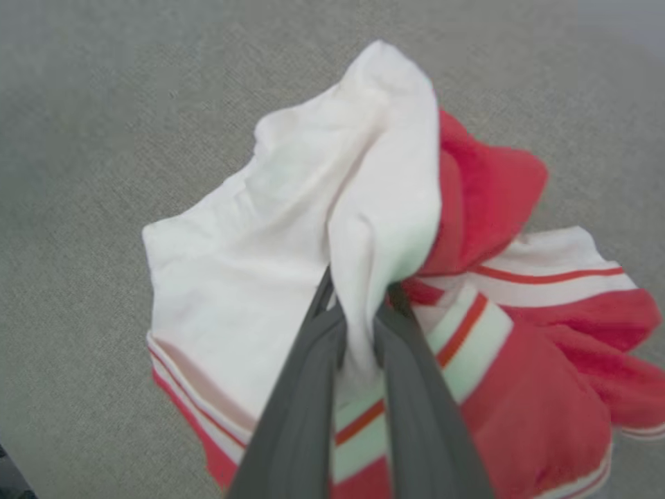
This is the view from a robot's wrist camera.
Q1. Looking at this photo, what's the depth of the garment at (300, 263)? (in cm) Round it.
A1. 12 centimeters

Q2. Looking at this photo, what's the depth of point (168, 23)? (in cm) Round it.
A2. 25 centimeters

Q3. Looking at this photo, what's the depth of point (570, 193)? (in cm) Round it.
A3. 19 centimeters

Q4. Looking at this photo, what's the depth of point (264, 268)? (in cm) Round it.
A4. 12 centimeters

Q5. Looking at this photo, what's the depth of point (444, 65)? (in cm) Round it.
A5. 22 centimeters

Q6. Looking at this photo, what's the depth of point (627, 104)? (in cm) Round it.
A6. 21 centimeters

